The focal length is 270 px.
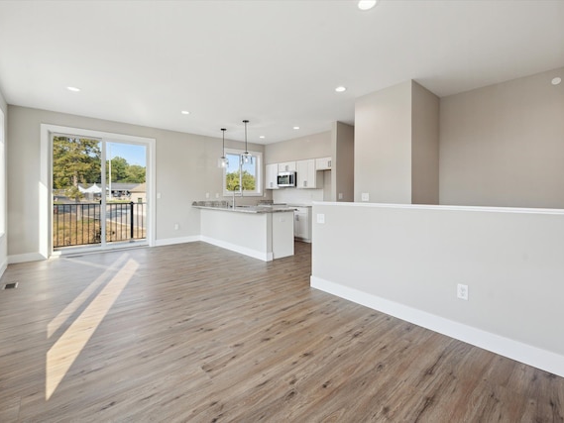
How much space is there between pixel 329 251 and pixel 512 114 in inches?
116

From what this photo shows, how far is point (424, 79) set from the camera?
3.56 meters

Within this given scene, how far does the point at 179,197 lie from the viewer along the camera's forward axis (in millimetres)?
6486

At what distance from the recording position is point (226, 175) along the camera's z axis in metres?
7.41

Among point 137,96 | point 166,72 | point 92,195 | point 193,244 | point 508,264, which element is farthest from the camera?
point 193,244

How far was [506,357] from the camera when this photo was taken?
6.96ft

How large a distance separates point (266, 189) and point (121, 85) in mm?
4947

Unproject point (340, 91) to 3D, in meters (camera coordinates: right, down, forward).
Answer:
(0.84, -1.73, 3.95)

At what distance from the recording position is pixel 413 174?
3.60m

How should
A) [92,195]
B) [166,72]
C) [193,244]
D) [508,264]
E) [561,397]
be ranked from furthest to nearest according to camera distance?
[193,244], [92,195], [166,72], [508,264], [561,397]

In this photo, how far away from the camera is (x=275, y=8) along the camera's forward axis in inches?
86.4

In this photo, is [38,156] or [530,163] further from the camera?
[38,156]

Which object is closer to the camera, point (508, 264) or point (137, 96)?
point (508, 264)

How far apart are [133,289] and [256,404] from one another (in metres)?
2.52

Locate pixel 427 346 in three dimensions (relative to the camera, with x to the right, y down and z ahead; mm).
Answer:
(1176, 1093, 2232)

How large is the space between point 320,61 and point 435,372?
3.10m

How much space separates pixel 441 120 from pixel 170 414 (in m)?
4.76

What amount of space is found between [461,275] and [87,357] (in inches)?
120

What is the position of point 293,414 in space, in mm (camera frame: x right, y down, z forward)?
(63, 1124, 1504)

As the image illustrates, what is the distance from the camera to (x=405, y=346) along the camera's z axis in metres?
2.22

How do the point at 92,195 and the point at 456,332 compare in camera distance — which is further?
the point at 92,195

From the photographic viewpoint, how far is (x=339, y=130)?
5.62m

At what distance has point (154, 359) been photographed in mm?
1978
